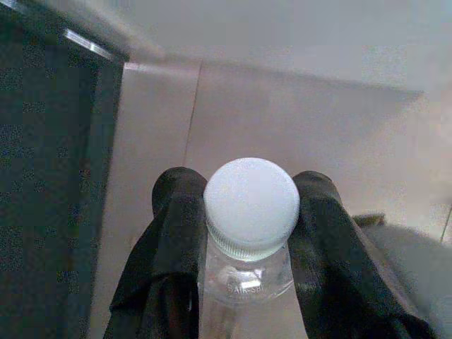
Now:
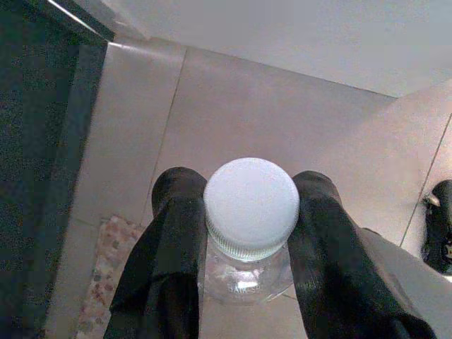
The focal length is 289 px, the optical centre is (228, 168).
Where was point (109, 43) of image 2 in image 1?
[124, 67]
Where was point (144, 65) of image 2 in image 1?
[160, 83]
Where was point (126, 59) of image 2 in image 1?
[143, 80]
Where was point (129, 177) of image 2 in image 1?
hidden
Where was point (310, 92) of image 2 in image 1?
[329, 94]
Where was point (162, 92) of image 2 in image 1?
[180, 108]
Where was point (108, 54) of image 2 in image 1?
[124, 77]
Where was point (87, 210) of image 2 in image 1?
[118, 230]
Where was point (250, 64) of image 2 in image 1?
[265, 72]
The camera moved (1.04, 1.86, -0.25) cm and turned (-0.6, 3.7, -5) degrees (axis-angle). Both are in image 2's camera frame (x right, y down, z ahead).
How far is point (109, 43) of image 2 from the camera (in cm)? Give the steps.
Same point in image 1: (124, 67)
Lens distortion: small
Without the rotation = (124, 67) rotated by (0.6, -3.7, 5) degrees = (112, 51)
Shift in y = 51 − 43 = 8 px, too small to triangulate
Depth by eye ≈ 68.4 cm
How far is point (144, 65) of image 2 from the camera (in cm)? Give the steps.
Same point in image 1: (160, 83)
Lens distortion: small
Without the rotation = (160, 83) rotated by (0.6, -3.7, 5) degrees = (148, 72)
Shift in y = 72 − 65 = 7 px, too small to triangulate
Depth by eye ≈ 67.7 cm
